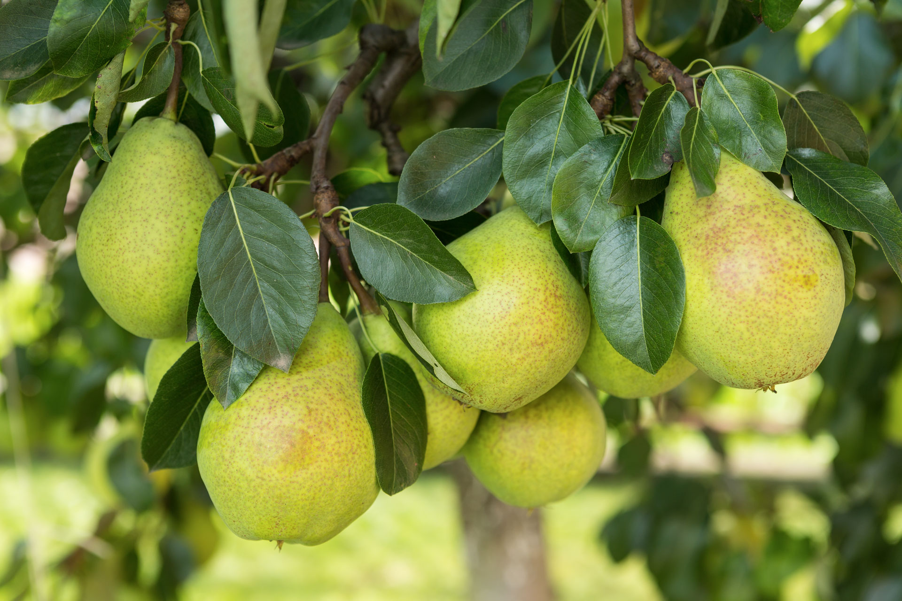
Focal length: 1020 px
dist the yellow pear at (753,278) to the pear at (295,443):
19.3 centimeters
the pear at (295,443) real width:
7.4 centimeters
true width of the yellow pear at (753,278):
6.3 centimeters
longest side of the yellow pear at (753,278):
9.4 centimeters
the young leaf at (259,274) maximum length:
7.5 centimeters
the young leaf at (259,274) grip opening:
4.8 centimeters
